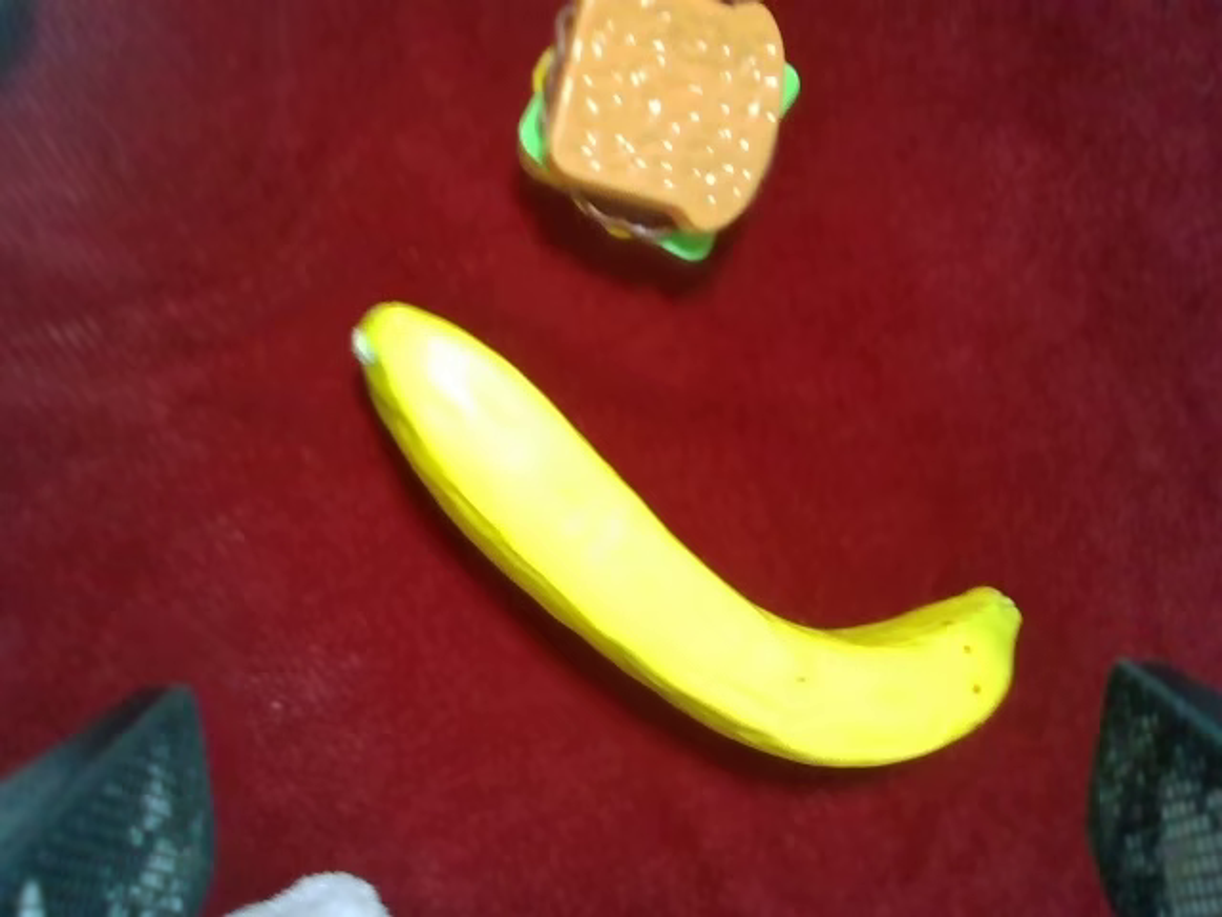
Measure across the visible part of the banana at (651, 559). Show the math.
Real size ~ 16.4 cm
Opposite edges: (390, 432), (982, 722)
Apparent size = sqrt((982 - 390)**2 + (722 - 432)**2) = 659 px
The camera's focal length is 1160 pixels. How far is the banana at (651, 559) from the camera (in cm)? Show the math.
Depth = focal length * real size / apparent size = 1160 * 16.4 / 659 = 28.9 cm
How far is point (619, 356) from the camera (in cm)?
28.9
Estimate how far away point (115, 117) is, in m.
0.25
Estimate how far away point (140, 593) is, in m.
0.26
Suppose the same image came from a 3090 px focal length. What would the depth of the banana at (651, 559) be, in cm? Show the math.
Depth = focal length * real size / apparent size = 3090 * 16.4 / 659 = 76.9 cm
